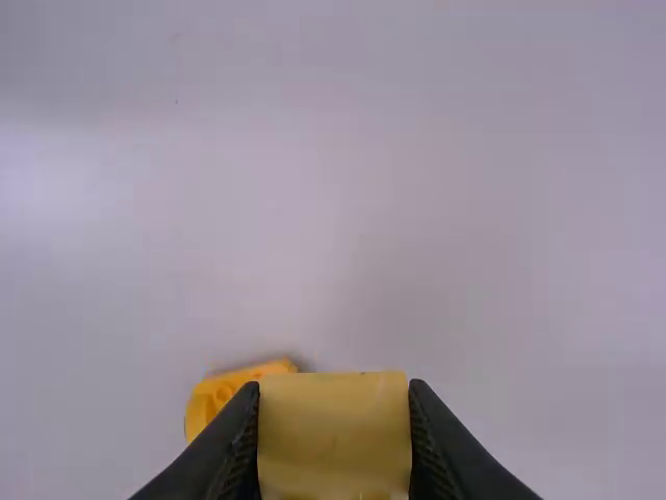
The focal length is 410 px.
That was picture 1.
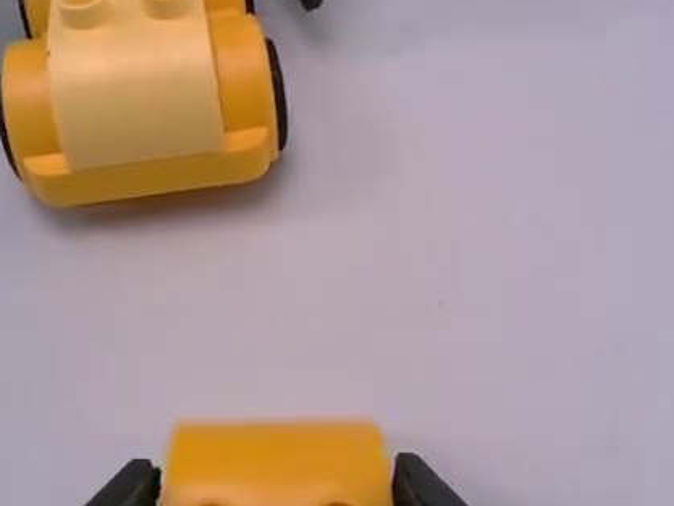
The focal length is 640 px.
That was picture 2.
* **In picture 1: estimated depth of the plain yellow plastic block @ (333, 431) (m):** 0.082
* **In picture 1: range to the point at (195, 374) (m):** 0.221
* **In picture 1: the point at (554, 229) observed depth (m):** 0.205
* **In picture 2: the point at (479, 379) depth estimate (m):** 0.123
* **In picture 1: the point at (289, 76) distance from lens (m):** 0.216
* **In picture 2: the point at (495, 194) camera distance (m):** 0.154
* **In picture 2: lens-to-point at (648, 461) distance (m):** 0.114
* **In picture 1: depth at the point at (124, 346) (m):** 0.225
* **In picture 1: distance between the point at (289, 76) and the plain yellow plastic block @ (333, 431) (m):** 0.189
